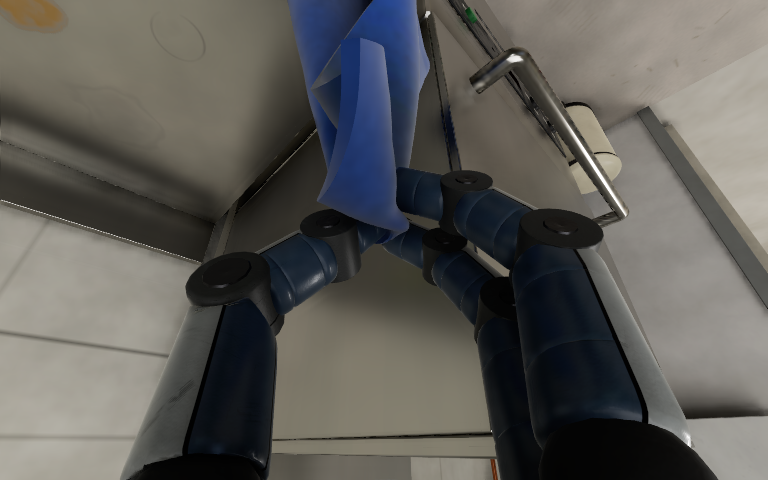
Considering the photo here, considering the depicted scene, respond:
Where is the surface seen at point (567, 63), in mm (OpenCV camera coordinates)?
(778, -749, 1373)

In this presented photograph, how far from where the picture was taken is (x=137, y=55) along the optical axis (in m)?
0.495

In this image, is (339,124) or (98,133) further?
(98,133)

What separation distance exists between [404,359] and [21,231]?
31.45 inches

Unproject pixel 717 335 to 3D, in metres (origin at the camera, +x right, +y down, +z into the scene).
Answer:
(1.141, 0.327, 1.107)

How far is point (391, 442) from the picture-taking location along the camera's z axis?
0.753 ft

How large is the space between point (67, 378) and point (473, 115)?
0.806 m

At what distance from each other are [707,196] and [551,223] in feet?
5.595

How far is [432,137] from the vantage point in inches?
13.07

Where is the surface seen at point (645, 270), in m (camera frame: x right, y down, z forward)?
(1.068, 0.125, 1.322)

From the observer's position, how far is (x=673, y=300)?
1.224 meters

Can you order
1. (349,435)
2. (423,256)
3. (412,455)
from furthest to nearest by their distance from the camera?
1. (349,435)
2. (412,455)
3. (423,256)

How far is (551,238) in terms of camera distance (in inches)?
2.79

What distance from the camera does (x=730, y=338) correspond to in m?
1.083

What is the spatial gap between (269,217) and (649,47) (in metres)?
1.653

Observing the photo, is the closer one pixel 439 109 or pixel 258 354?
pixel 258 354

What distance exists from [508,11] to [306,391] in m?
1.442

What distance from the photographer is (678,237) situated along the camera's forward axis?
1.284m

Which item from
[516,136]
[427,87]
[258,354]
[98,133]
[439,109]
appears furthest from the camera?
[98,133]

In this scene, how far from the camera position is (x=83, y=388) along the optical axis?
1.935 feet

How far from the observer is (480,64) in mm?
562

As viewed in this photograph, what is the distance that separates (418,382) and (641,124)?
1903 millimetres

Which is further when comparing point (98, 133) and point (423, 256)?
point (98, 133)
